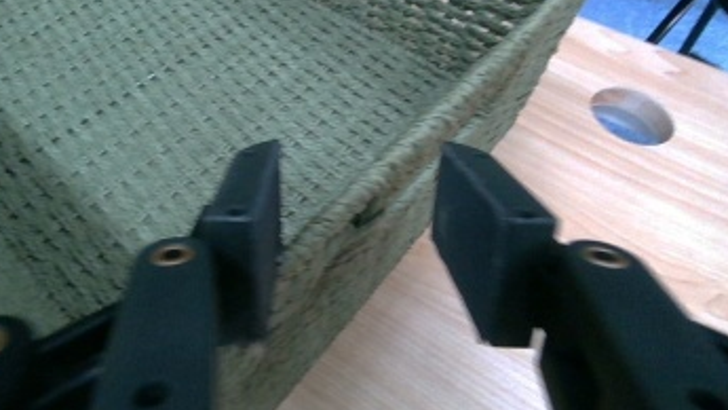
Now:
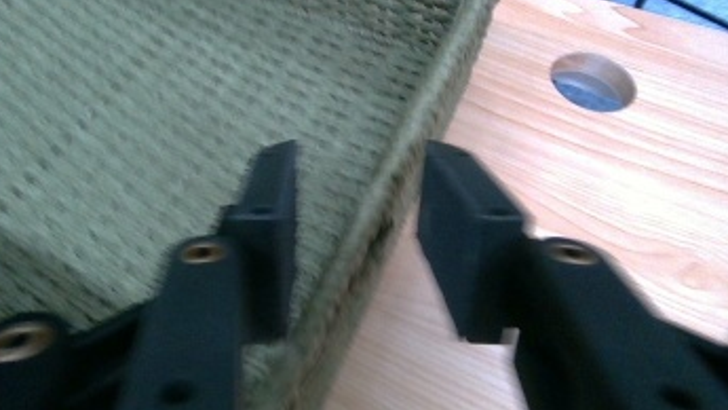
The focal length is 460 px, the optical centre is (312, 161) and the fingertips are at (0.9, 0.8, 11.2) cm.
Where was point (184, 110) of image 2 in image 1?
[234, 95]
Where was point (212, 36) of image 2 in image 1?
[277, 36]
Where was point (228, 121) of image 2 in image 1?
[271, 113]
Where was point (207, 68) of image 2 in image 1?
[265, 62]
